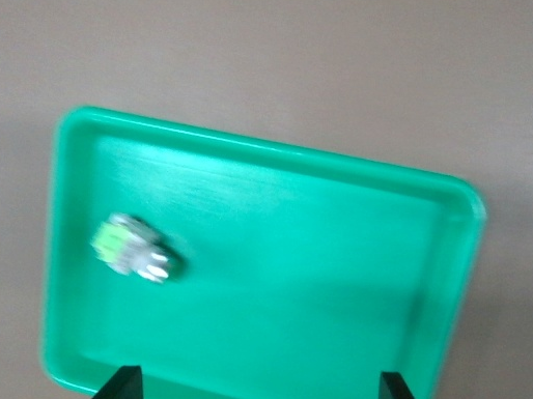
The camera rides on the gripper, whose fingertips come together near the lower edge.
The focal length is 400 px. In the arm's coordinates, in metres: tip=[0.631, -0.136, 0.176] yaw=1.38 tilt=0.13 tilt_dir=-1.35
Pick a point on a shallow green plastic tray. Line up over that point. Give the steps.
Shallow green plastic tray: at (323, 281)
Where the gripper would land: (300, 285)
Offset right in the picture ≈ 0.020 m
Offset up in the picture ≈ 0.004 m
Picture right, in the arm's axes = (cos(yaw), sin(yaw)) = (cos(1.38), sin(1.38)) = (0.190, 0.982)
Picture up, in the arm's axes = (-sin(yaw), cos(yaw)) = (-0.982, 0.190)
Move = offset right × picture right + offset up × picture up = 0.020 × (0.190, 0.982) + 0.004 × (-0.982, 0.190) = (0.000, 0.020) m
New position = tip + move = (0.631, -0.136) + (0.000, 0.020) = (0.631, -0.116) m
Distance to move = √(0.000² + 0.020²) = 0.02000 m
Lined up before the move (within 0.02 m)? 0.02000 ≥ 0.02, so no
